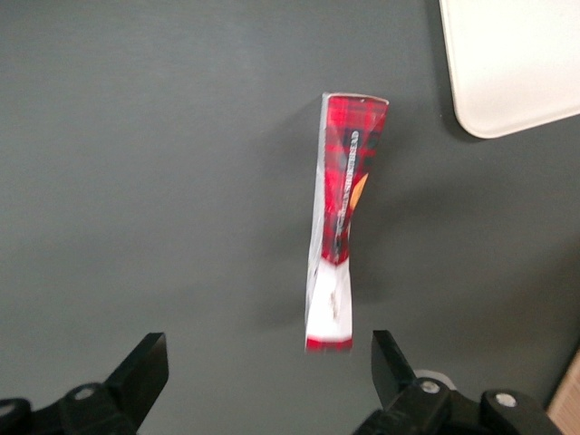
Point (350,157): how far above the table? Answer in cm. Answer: It's 11 cm up.
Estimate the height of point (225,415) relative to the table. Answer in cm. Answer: It's 0 cm up.
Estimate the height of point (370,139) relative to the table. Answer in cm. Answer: It's 11 cm up.
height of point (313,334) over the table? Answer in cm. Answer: Its height is 10 cm.
